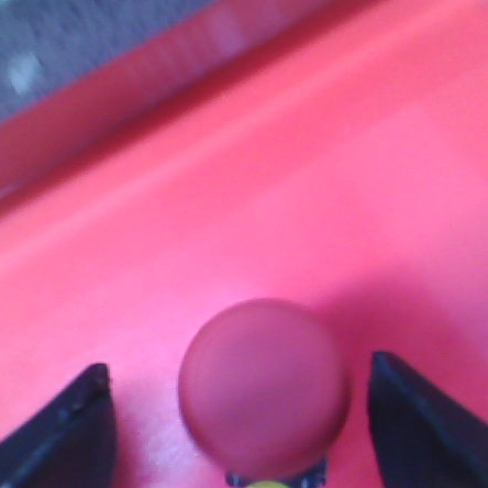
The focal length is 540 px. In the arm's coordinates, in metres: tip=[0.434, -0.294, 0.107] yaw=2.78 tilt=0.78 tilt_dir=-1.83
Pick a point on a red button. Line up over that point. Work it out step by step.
Red button: pixel (264, 386)
Where the gripper would land: (250, 401)
Error right in the image ≈ 0.003 m
Error up in the image ≈ 0.002 m
Image right, in the arm's axes = (cos(yaw), sin(yaw)) = (cos(2.78), sin(2.78)) = (-0.935, 0.354)
Image up, in the arm's axes = (-sin(yaw), cos(yaw)) = (-0.354, -0.935)
Move = error right · image right + error up · image up = 0.003 · (-0.935, 0.354) + 0.002 · (-0.354, -0.935) = (-0.004, -0.001) m
Target = tip + move = (0.434, -0.294) + (-0.004, -0.001) = (0.430, -0.295) m
Length of the move = √((-0.004)² + (-0.001)²) = 0.004 m
Lined up to begin with (within 0.02 m)? 0.004 < 0.02, so yes
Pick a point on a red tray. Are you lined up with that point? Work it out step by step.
Red tray: pixel (348, 187)
Where the gripper would land: (250, 401)
Error right in the image ≈ 0.034 m
Error up in the image ≈ 0.091 m
Image right, in the arm's axes = (cos(yaw), sin(yaw)) = (cos(2.78), sin(2.78)) = (-0.935, 0.354)
Image up, in the arm's axes = (-sin(yaw), cos(yaw)) = (-0.354, -0.935)
Move = error right · image right + error up · image up = 0.034 · (-0.935, 0.354) + 0.091 · (-0.354, -0.935) = (-0.064, -0.073) m
Target = tip + move = (0.434, -0.294) + (-0.064, -0.073) = (0.370, -0.367) m
Length of the move = √((-0.064)² + (-0.073)²) = 0.097 m
Lined up (within 0.02 m)? 0.097 ≥ 0.02, so no
